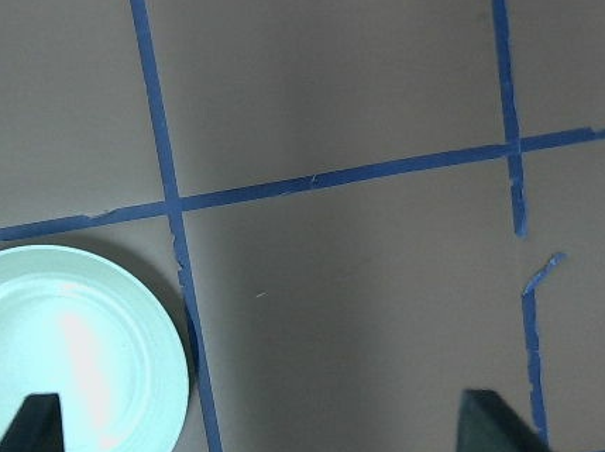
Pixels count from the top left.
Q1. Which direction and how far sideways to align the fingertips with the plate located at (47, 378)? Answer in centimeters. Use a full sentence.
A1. With respect to the gripper tips, the lateral displacement of the plate is 13.8cm to the left.

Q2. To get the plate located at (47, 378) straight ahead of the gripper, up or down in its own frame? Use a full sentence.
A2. For pointing at the plate located at (47, 378), the required vertical shift in the tool frame is down.

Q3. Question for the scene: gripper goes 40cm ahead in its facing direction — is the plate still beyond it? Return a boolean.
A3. False

